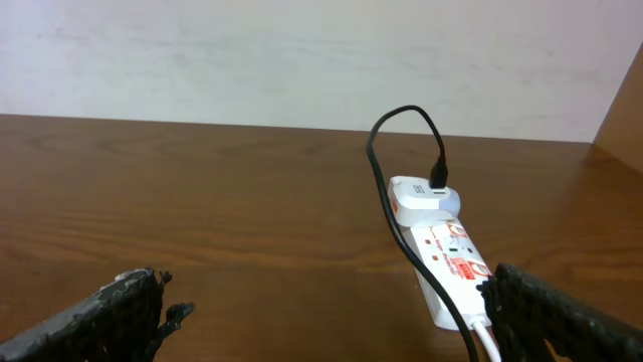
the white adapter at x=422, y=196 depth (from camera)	334 millimeters
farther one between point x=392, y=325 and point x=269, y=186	Point x=269, y=186
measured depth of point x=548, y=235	387 millimeters
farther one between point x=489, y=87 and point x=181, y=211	Point x=489, y=87
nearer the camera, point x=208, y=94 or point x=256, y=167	Point x=256, y=167
